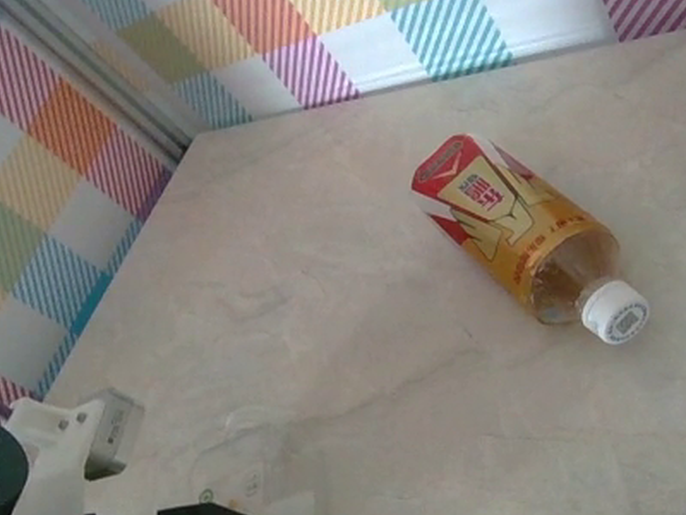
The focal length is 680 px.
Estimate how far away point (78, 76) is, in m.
0.841
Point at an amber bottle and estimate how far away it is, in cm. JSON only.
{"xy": [517, 234], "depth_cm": 38.2}
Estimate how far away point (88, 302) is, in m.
0.866
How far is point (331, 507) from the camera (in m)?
0.441
